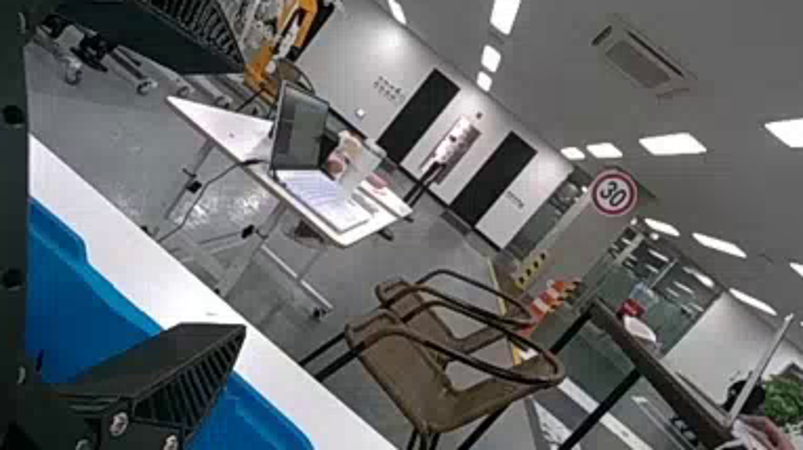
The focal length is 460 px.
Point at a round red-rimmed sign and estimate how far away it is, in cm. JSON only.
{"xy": [614, 190], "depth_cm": 465.9}
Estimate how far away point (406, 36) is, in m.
7.901
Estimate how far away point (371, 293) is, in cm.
308.6
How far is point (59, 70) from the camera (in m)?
2.623
